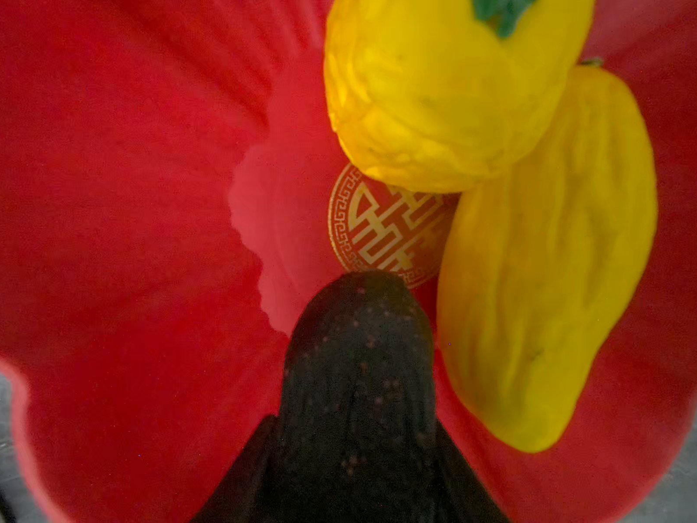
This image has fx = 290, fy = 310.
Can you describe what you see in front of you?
I'm looking down into a red bowl with a wavy rim and a gold emblem at its center. Two bright yellow items that look like fruit, possibly artificial, rest on the right side, one rounded and one elongated. A dark, rounded, speckled object rises from the bottom edge of my view.

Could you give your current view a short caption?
Yellow fruit-like items in a red bowl

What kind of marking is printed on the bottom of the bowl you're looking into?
A round gold Chinese-style emblem

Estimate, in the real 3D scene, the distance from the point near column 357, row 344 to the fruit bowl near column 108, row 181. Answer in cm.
8.3cm

